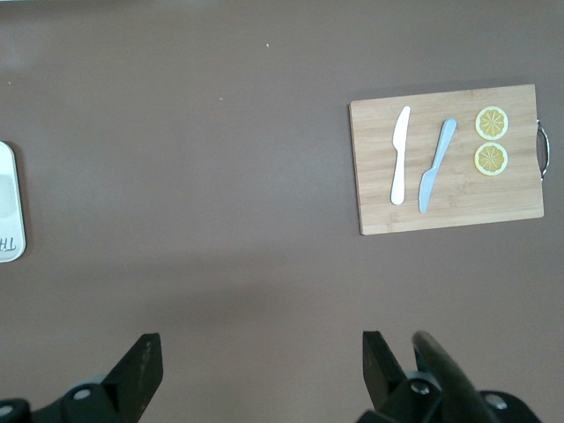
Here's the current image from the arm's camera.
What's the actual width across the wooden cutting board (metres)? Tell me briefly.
The wooden cutting board measures 0.323 m across.
